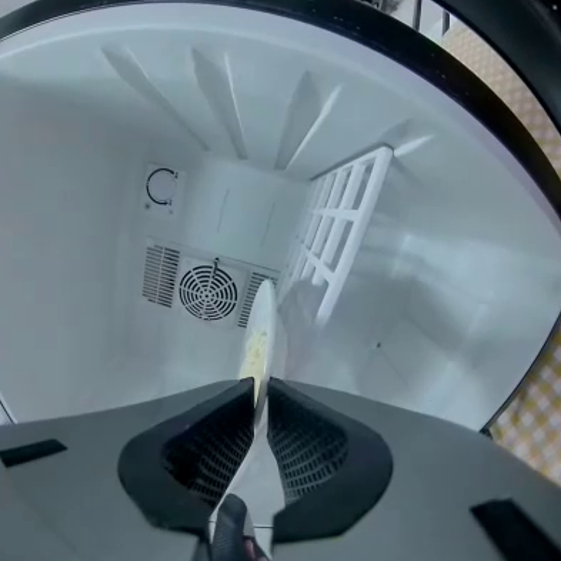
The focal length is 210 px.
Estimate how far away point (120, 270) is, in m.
0.274
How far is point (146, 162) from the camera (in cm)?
23.2
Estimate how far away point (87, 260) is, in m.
0.204
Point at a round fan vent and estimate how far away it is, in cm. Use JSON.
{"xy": [210, 289], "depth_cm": 28.4}
